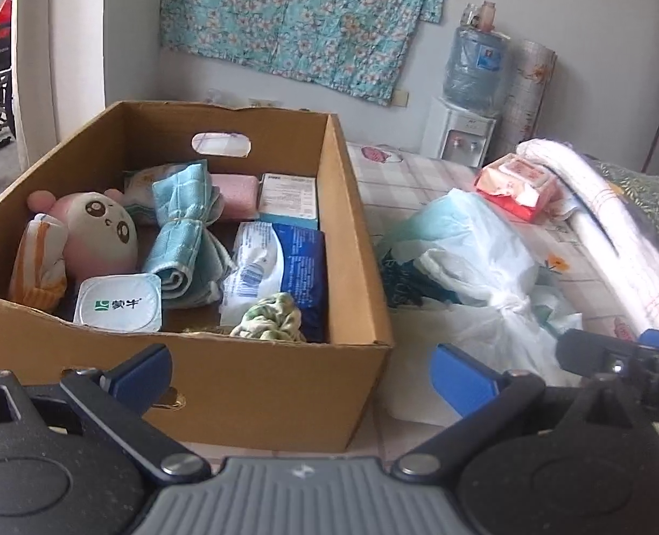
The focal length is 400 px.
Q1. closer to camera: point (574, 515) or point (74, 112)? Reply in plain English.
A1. Point (574, 515) sits closer.

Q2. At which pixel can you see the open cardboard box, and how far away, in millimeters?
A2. (355, 220), 283 millimetres

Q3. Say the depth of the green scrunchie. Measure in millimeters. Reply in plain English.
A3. Approximately 276 millimetres.

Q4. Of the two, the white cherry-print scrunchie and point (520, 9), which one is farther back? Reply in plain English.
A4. I don't see any white cherry-print scrunchie in this image.

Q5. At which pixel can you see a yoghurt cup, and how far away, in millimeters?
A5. (120, 304), 255 millimetres

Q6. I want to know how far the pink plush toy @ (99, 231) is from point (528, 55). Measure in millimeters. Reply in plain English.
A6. Around 2015 millimetres, point to point.

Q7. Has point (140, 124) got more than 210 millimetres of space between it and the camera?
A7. Yes.

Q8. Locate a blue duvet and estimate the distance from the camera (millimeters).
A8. There isn't a blue duvet in this view.

